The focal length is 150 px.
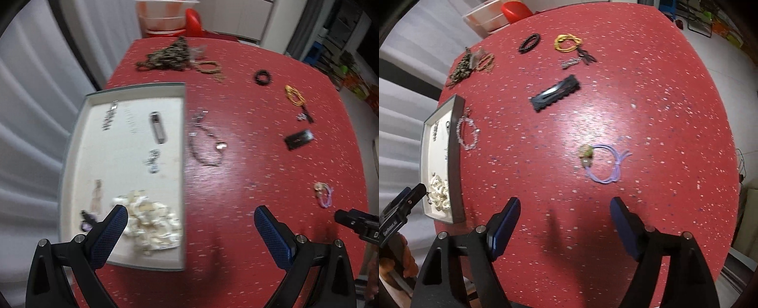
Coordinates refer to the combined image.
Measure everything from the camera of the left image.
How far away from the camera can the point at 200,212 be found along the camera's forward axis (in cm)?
20.8

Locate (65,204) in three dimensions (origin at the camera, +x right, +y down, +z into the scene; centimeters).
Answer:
(-21.4, 8.2, 18.7)

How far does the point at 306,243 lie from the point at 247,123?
23.8 cm

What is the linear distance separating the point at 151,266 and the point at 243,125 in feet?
0.890

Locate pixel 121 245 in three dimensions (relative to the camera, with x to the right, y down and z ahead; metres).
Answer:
(-0.104, 0.137, 0.184)

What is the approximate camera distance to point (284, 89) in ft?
1.010

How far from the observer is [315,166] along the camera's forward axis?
236 mm

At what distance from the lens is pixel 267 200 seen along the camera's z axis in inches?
8.44

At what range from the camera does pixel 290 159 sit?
0.787 feet

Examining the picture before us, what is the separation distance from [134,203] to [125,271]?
0.417ft

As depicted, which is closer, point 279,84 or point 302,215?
point 302,215

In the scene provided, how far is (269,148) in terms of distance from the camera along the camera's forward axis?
247mm

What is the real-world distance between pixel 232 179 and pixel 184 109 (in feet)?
0.455

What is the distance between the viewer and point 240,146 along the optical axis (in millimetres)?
247

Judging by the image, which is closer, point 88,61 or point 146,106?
point 146,106

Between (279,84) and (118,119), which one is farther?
(279,84)

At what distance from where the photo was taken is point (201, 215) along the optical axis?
207 millimetres
